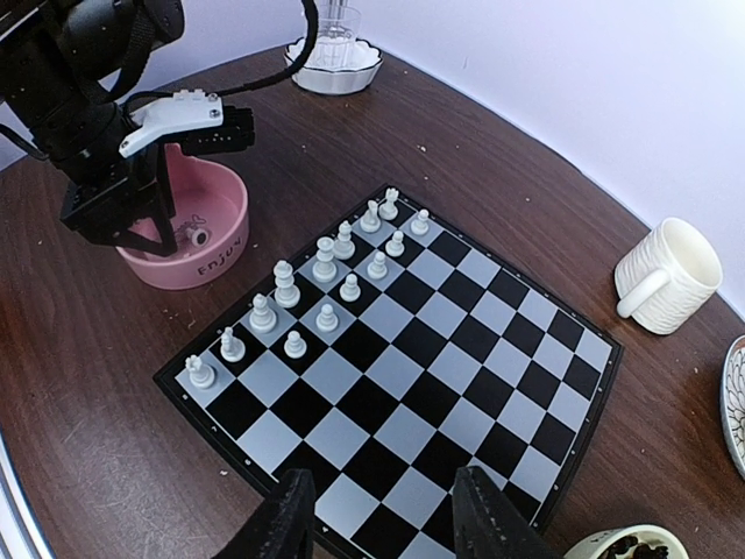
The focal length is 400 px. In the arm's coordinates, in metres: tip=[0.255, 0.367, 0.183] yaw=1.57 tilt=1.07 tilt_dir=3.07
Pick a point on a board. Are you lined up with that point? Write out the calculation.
Board: at (456, 366)
Going straight down, the gripper lands at: (352, 514)
Gap right in the picture ~ 0.076 m
Gap up in the picture ~ 0.106 m
Picture right, in the arm's axes = (cos(yaw), sin(yaw)) = (cos(1.57), sin(1.57)) = (0.001, 1.000)
Picture up, in the arm's axes = (-sin(yaw), cos(yaw)) = (-1.000, 0.001)
Move = gap right * picture right + gap up * picture up = 0.076 * (0.001, 1.000) + 0.106 * (-1.000, 0.001) = (-0.106, 0.076) m
Target = tip + move = (0.255, 0.367) + (-0.106, 0.076) = (0.149, 0.443) m
Length of the move = sqrt((-0.106)**2 + 0.076**2) = 0.130 m
Lined up (within 0.02 m)? 0.130 >= 0.02, so no
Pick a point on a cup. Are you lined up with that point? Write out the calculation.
Cup: at (668, 276)
Going straight down, the gripper lands at: (352, 514)
Gap right in the picture ~ 0.279 m
Gap up in the picture ~ 0.163 m
Picture right, in the arm's axes = (cos(yaw), sin(yaw)) = (cos(1.57), sin(1.57)) = (0.001, 1.000)
Picture up, in the arm's axes = (-sin(yaw), cos(yaw)) = (-1.000, 0.001)
Move = gap right * picture right + gap up * picture up = 0.279 * (0.001, 1.000) + 0.163 * (-1.000, 0.001) = (-0.163, 0.279) m
Target = tip + move = (0.255, 0.367) + (-0.163, 0.279) = (0.092, 0.646) m
Length of the move = sqrt((-0.163)**2 + 0.279**2) = 0.323 m
Lined up (within 0.02 m)? 0.323 >= 0.02, so no
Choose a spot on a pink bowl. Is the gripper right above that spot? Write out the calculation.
Pink bowl: at (211, 195)
Going straight down, the gripper lands at: (352, 514)
Gap right in the picture ~ -0.146 m
Gap up in the picture ~ 0.269 m
Picture right, in the arm's axes = (cos(yaw), sin(yaw)) = (cos(1.57), sin(1.57)) = (0.001, 1.000)
Picture up, in the arm's axes = (-sin(yaw), cos(yaw)) = (-1.000, 0.001)
Move = gap right * picture right + gap up * picture up = -0.146 * (0.001, 1.000) + 0.269 * (-1.000, 0.001) = (-0.269, -0.146) m
Target = tip + move = (0.255, 0.367) + (-0.269, -0.146) = (-0.014, 0.221) m
Length of the move = sqrt((-0.269)**2 + (-0.146)**2) = 0.306 m
Lined up (within 0.02 m)? 0.306 >= 0.02, so no
